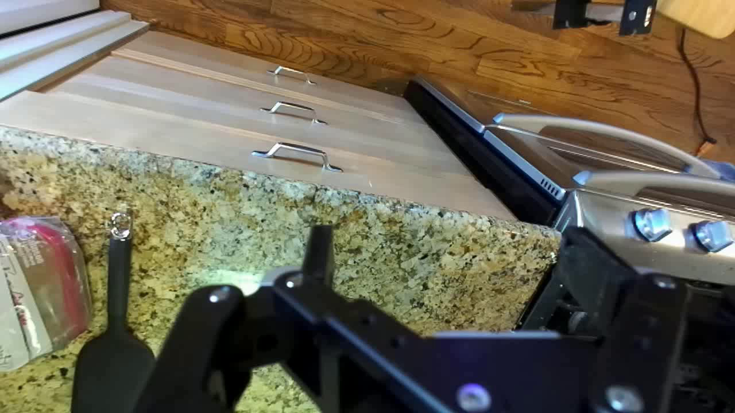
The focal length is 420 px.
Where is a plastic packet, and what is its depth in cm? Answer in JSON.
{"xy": [43, 286], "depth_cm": 44.8}
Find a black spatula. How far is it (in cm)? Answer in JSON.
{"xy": [117, 286], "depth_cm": 51.9}
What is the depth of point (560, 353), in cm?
9.2
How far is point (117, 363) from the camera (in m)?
0.567
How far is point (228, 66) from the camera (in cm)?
102.1
